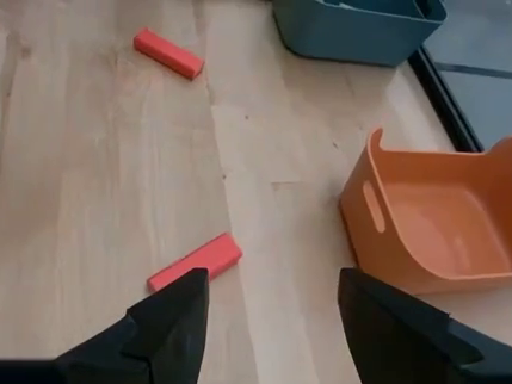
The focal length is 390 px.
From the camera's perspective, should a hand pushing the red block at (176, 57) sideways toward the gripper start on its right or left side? left
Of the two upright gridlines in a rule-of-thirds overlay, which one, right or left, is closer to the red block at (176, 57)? left
